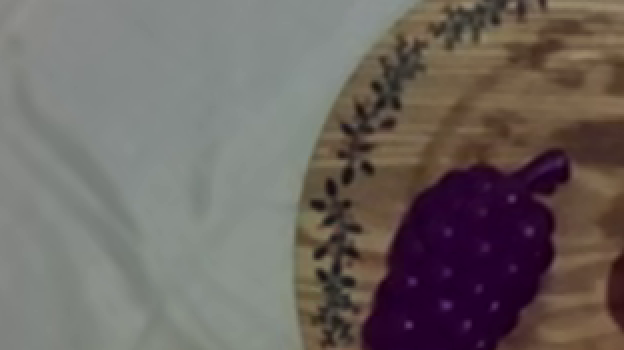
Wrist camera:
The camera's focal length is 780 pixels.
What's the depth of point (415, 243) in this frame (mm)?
Point (415, 243) sits about 334mm away.
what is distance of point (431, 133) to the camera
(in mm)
Estimated at 384mm.
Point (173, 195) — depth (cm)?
Roughly 42.6cm from the viewpoint.
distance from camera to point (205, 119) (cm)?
Approximately 43.0cm.
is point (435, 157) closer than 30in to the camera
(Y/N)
Y
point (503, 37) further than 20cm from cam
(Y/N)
Y
